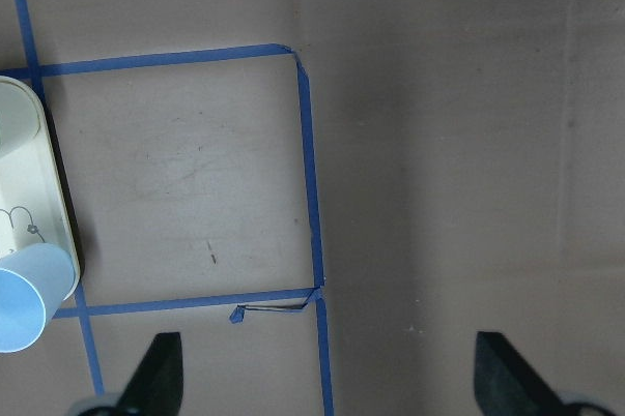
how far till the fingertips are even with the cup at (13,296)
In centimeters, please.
28.0 centimeters
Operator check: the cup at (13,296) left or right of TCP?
Left
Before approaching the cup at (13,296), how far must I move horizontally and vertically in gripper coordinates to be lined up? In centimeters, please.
28.0 centimeters left, 9.5 centimeters down
